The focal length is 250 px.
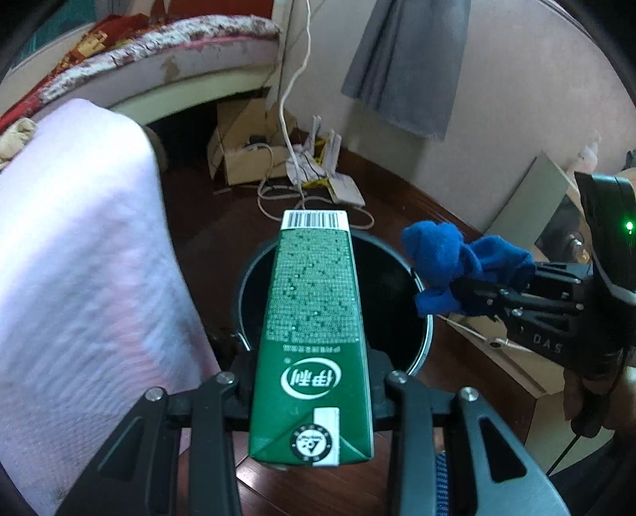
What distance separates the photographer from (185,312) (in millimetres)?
166

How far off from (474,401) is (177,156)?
1.00 metres

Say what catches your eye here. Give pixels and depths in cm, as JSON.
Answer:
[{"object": "round black trash bin", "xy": [427, 337], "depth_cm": 25.7}, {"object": "crumpled blue cloth", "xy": [441, 258], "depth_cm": 15.7}, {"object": "cardboard box", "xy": [247, 158], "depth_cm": 67.7}, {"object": "green milk carton", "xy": [313, 317], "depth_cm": 9.1}]

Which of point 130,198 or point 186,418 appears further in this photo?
point 130,198

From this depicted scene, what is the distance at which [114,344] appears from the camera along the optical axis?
10.8 cm

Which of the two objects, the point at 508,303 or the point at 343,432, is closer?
the point at 343,432

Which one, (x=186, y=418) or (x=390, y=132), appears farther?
(x=390, y=132)

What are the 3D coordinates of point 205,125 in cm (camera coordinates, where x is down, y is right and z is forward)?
(-56.1, -40.5, 75.0)

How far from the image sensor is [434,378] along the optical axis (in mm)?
474

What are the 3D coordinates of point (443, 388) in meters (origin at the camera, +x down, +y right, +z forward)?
(0.279, 0.312, 0.461)

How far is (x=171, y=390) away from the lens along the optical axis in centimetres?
18.2

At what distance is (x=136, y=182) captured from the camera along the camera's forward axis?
0.08 m

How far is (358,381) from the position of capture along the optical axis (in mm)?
72

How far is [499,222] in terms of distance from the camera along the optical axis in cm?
55.9

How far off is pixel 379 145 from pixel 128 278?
0.85m

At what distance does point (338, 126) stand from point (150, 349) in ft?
2.97

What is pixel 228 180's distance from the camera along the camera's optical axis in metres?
0.70

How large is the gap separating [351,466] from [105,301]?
48.3 centimetres
